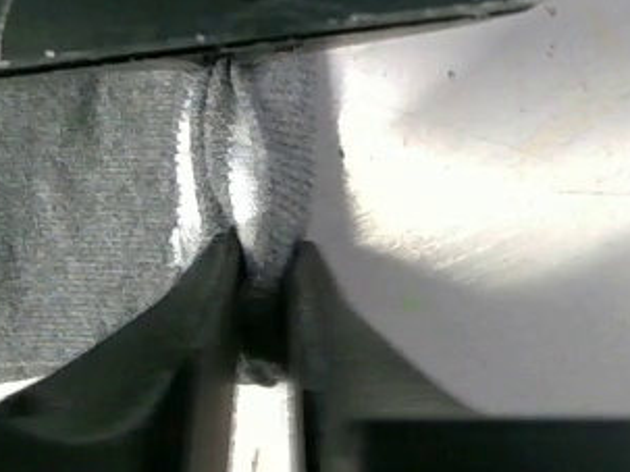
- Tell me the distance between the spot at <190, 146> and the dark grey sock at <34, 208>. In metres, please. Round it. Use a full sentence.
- Measured in 3D, the distance from the spot at <190, 146> to the dark grey sock at <34, 208> is 0.04 metres.
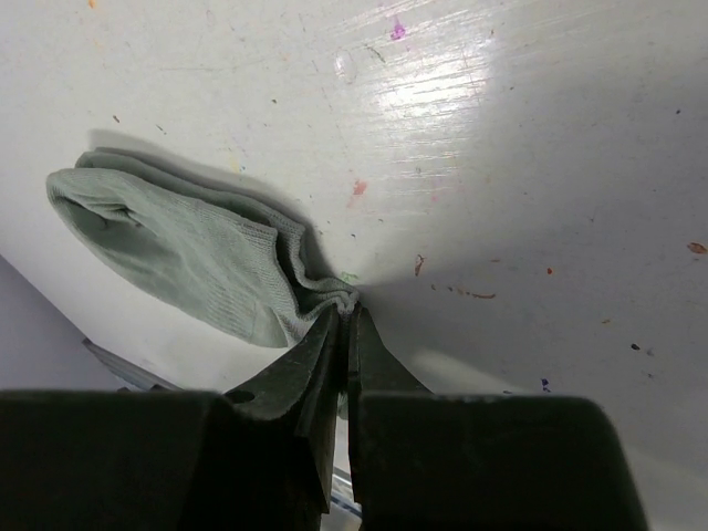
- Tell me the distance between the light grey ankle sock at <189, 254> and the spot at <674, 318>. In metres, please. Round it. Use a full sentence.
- Measured in 3D, the distance from the light grey ankle sock at <189, 254> to the spot at <674, 318> is 0.16 metres.
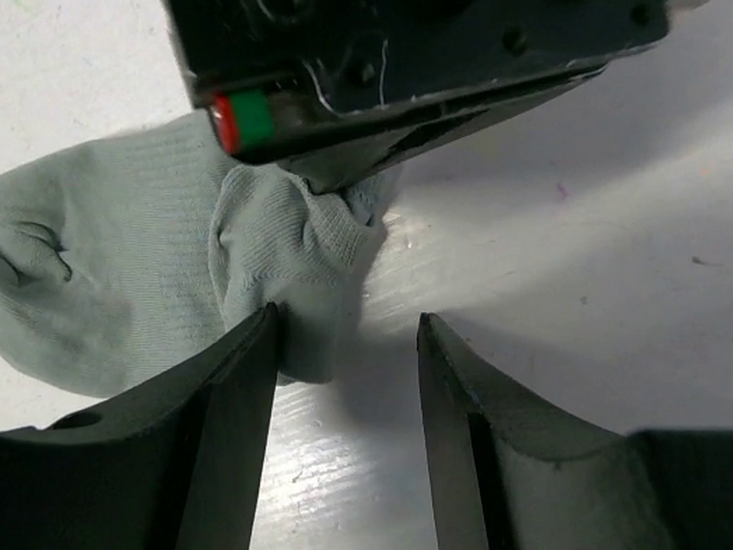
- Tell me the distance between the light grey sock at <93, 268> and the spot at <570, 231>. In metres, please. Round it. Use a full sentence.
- Measured in 3D, the distance from the light grey sock at <93, 268> to the spot at <570, 231> is 0.14 metres.
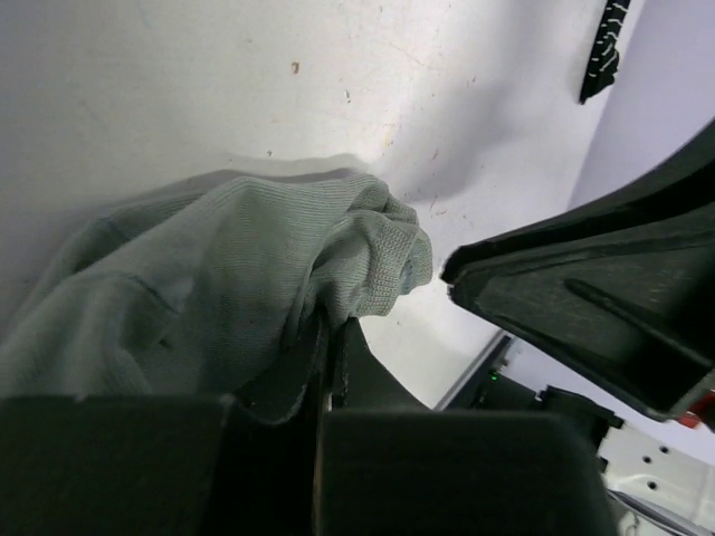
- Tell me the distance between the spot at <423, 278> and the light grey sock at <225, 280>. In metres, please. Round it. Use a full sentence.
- Measured in 3D, the distance from the spot at <423, 278> to the light grey sock at <225, 280> is 0.07 metres.
